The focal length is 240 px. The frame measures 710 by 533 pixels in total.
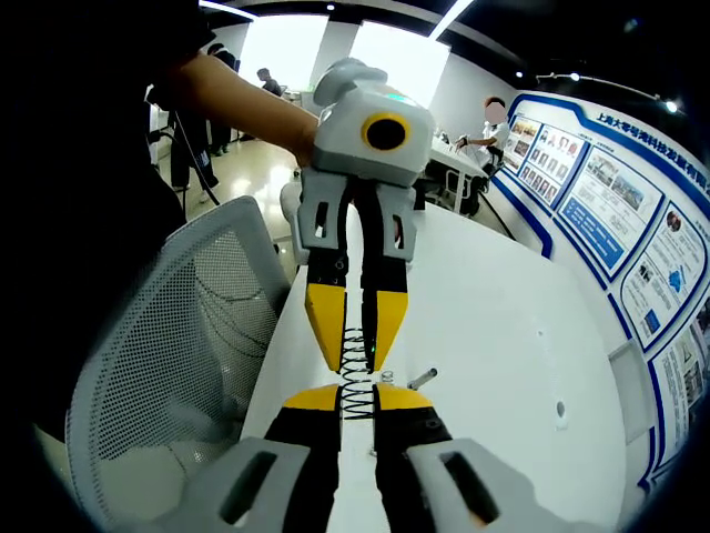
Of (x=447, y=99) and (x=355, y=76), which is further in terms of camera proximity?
(x=447, y=99)

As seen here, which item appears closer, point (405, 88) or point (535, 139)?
point (535, 139)

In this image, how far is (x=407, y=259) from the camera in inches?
5.78

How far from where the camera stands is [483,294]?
1.617ft

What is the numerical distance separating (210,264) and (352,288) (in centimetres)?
23.5

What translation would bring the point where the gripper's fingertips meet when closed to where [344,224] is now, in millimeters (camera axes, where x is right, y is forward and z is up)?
(-13, 23, 94)

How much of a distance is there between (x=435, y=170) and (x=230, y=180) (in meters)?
2.228

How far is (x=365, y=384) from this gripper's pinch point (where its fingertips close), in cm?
18.1

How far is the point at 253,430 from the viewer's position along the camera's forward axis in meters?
0.205

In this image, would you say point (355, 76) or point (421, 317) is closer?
point (355, 76)

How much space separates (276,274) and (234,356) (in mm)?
139

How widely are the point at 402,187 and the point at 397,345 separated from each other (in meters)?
0.252

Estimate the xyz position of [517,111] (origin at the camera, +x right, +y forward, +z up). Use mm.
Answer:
(2893, 2741, 2984)

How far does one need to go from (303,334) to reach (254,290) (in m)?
0.096

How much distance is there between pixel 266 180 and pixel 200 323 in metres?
2.347

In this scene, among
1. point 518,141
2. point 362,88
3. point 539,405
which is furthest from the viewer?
point 518,141

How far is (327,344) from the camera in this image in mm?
122

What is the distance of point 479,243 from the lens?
675 millimetres

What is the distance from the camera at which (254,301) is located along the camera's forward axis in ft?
1.040

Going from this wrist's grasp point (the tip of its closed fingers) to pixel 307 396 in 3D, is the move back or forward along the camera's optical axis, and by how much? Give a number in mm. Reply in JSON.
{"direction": "back", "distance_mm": 39}

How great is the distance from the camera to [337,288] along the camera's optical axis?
12.7 centimetres

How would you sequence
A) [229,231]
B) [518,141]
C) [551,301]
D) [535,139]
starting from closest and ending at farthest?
[229,231] < [551,301] < [535,139] < [518,141]

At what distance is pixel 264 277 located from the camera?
32.7 centimetres

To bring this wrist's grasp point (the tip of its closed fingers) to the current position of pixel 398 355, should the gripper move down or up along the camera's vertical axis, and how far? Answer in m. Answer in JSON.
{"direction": "down", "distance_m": 0.058}

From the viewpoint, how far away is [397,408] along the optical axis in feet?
0.274

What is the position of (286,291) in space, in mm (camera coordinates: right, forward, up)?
(-117, 365, -27)

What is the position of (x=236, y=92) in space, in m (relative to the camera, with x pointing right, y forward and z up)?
(-0.146, 0.187, 0.218)
